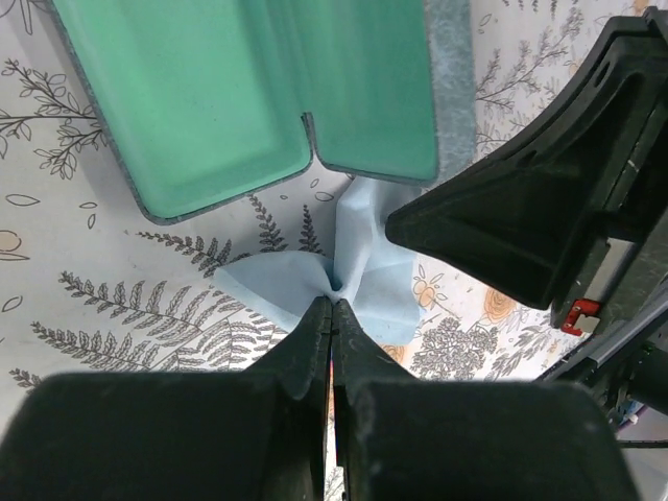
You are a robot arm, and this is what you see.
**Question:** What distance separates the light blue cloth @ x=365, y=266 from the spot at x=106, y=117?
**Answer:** About 12.6 centimeters.

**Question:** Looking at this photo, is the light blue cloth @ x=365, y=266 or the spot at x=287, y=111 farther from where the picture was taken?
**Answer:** The light blue cloth @ x=365, y=266.

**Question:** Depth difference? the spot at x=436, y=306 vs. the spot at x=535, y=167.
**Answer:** About 11.1 centimeters.

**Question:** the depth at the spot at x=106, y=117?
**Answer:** About 13.2 centimeters.

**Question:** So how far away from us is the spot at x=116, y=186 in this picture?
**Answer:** About 14.0 centimeters.

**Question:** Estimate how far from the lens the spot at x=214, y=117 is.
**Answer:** About 15.1 centimeters.

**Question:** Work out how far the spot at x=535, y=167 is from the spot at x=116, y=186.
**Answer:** About 14.6 centimeters.

